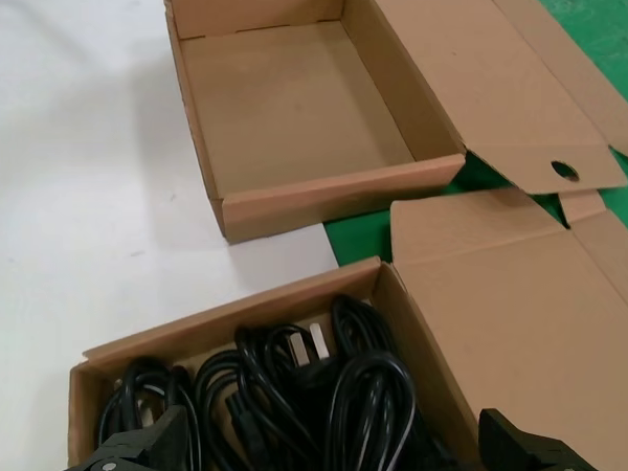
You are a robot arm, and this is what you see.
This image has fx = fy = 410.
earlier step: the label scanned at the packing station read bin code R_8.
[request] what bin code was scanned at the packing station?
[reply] the bin code scanned was R_8.
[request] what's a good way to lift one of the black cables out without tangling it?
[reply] grip the coiled bundle and lift slowly
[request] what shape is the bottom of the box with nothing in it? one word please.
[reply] rectangular
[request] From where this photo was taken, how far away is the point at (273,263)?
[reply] ~30.7 cm
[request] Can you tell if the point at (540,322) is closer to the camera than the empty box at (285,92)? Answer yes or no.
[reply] yes
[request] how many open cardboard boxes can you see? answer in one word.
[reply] two
